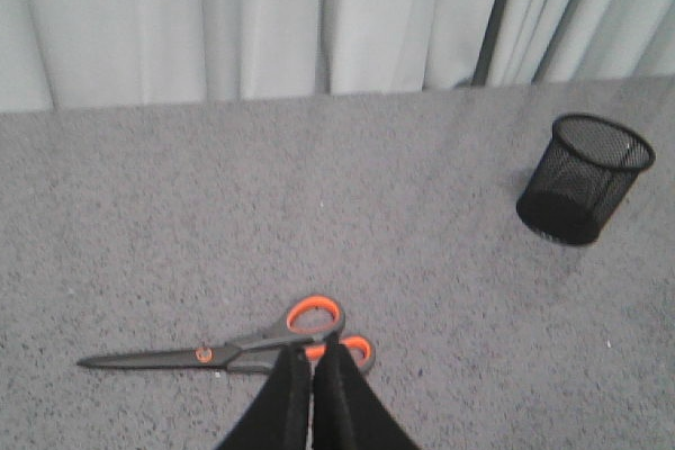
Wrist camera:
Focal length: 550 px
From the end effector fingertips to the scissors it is 0.275 m.
